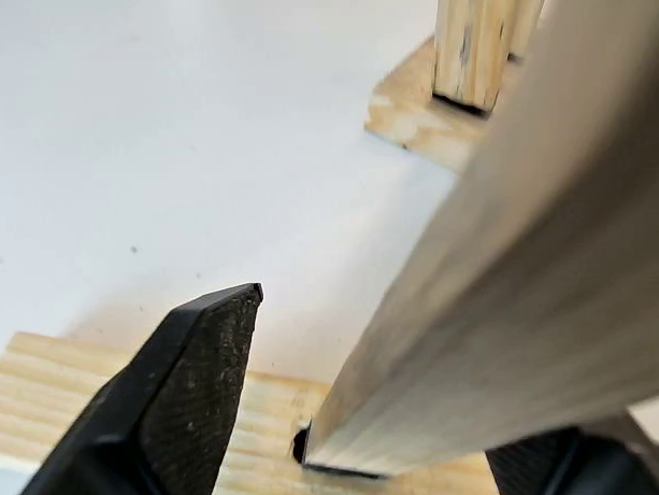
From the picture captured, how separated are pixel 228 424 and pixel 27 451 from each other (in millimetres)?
67

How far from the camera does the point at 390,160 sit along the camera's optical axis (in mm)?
194

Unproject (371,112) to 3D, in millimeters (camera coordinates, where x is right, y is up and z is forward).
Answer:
(26, 81, 202)

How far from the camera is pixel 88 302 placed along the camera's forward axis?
0.413 feet

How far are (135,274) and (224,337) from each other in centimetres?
8.0

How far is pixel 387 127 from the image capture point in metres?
0.202

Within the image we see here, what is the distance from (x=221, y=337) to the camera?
75 millimetres

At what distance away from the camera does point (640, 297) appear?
37 millimetres

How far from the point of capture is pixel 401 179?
0.609ft

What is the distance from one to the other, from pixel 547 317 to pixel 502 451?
4.2 cm

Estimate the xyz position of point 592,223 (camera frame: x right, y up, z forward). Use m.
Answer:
(0.027, 0.002, 0.033)

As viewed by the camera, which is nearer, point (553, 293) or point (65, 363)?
point (553, 293)

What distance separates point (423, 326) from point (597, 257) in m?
0.022

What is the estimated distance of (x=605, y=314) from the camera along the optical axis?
0.126 ft

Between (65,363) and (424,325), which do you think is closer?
(424,325)

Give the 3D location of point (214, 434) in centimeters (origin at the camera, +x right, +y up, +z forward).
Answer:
(-2.5, -4.0, 6.9)

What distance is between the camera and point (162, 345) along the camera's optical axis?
0.203 feet

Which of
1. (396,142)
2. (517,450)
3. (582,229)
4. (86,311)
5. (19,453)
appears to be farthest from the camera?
(396,142)

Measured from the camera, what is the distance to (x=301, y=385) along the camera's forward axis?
0.352 ft

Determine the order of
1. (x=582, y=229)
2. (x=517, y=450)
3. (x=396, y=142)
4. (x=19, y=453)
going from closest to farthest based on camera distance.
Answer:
(x=582, y=229)
(x=517, y=450)
(x=19, y=453)
(x=396, y=142)

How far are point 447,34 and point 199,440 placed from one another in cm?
20.1

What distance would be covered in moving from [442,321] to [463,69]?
7.01 inches
